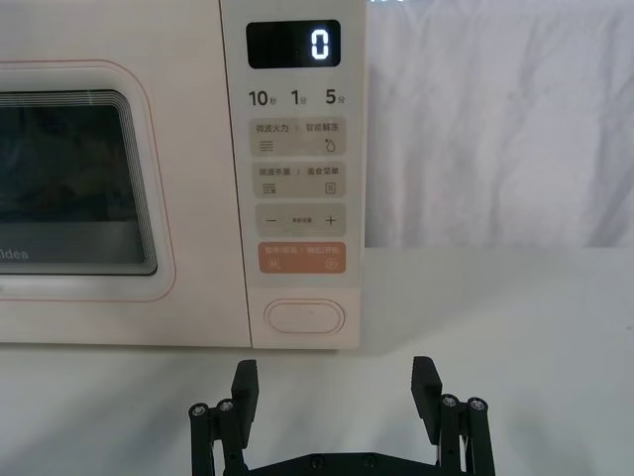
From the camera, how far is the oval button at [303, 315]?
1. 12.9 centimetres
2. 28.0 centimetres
2
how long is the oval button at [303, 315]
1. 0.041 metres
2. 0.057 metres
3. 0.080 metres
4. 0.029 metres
2
